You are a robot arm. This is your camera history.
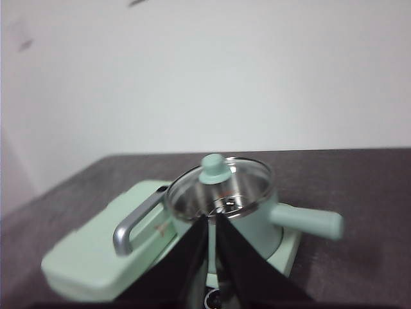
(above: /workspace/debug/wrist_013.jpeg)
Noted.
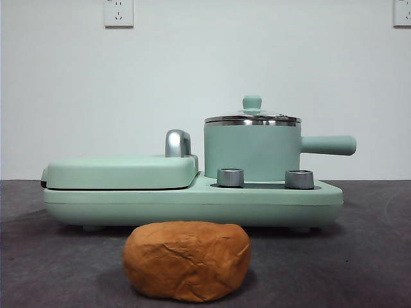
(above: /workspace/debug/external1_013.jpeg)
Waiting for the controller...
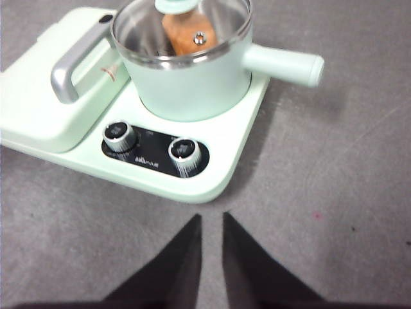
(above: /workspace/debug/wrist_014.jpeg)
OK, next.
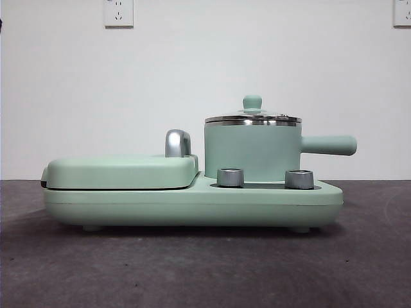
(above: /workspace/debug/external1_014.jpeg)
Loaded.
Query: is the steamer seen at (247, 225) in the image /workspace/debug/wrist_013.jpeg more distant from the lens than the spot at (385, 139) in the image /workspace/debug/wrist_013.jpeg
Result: no
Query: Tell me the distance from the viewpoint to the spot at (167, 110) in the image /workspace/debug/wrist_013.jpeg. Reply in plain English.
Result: Roughly 0.907 m from the viewpoint.
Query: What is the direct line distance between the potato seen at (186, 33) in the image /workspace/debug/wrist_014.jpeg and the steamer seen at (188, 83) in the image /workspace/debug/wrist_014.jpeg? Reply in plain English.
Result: Roughly 0.060 m.
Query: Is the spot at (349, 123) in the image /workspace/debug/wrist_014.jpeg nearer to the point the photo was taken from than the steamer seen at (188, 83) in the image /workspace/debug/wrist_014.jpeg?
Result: no
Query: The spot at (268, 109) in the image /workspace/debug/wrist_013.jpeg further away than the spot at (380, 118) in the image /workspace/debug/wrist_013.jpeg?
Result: yes
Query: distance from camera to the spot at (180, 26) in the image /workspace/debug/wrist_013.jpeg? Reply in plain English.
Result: Its depth is about 0.767 m.
